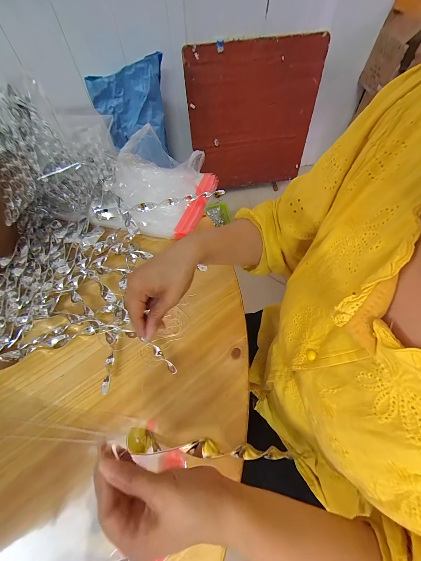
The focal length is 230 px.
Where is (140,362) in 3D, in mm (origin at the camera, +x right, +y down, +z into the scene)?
(-111, 129, 359)

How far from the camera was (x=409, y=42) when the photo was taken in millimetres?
1133

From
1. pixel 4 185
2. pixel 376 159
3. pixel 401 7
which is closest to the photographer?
pixel 376 159

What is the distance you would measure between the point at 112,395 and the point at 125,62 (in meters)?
1.573

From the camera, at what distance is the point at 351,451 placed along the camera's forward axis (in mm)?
197

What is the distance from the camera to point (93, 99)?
3.722 feet

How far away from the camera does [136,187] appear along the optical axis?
49.0 centimetres

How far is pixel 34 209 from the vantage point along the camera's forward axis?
48.0 cm

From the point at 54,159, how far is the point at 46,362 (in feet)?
1.226

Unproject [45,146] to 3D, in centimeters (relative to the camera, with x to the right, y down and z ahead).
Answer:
(-32.6, -26.6, 45.1)

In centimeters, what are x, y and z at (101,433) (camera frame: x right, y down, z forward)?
(-14.8, 20.9, 31.0)

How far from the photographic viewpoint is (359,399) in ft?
0.619

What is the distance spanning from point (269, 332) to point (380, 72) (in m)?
1.780

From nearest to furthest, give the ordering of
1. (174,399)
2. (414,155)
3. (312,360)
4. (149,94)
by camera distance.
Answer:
(414,155), (312,360), (174,399), (149,94)

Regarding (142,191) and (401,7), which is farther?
(401,7)

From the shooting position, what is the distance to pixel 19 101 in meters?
0.484

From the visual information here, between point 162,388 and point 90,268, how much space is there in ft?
0.829

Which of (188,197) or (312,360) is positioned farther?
(188,197)

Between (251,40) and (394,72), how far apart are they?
0.789 m

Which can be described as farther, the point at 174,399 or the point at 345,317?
the point at 174,399

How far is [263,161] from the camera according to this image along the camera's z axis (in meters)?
1.649

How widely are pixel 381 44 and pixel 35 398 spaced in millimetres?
2250

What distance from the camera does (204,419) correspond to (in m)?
0.308
